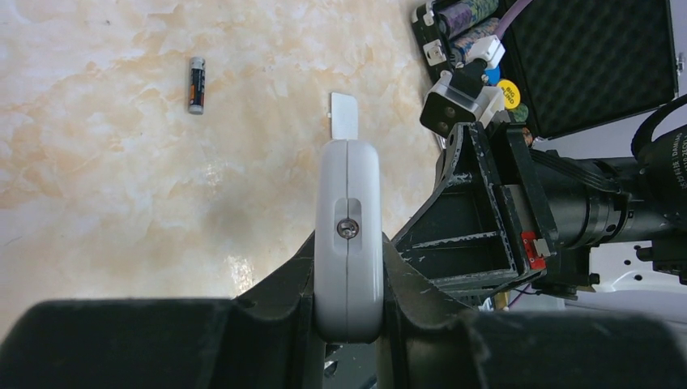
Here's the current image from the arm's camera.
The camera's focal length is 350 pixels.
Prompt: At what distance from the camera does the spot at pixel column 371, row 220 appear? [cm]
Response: Around 8.8 centimetres.

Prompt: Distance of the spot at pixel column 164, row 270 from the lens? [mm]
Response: 248 millimetres from the camera.

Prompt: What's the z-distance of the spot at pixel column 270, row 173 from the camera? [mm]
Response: Maybe 310 millimetres.

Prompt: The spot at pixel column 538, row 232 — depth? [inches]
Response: Roughly 7.1 inches from the viewpoint.

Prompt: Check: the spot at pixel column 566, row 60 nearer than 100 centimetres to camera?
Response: yes

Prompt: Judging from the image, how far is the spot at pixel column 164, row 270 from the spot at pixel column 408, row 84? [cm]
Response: Just about 35.2 centimetres.

